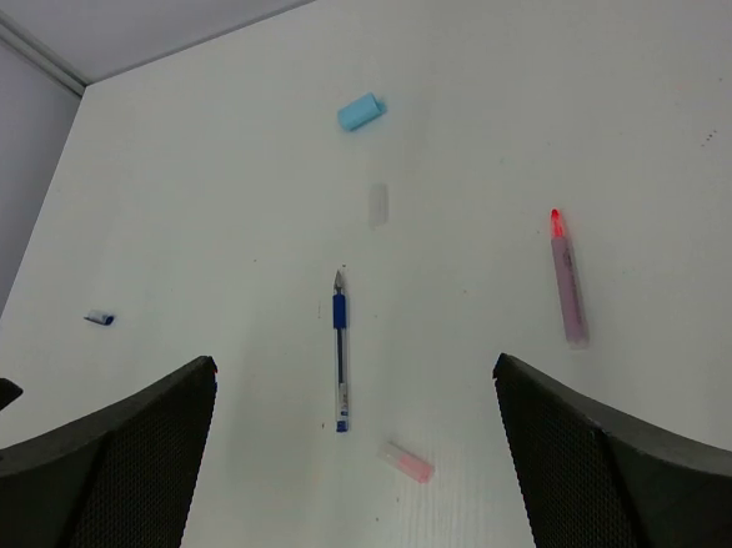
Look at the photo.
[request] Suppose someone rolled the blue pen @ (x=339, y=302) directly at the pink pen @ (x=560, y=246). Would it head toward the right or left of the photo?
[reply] right
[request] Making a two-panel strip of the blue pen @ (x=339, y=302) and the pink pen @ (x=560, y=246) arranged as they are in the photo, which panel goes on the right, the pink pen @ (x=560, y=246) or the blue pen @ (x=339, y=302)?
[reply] the pink pen
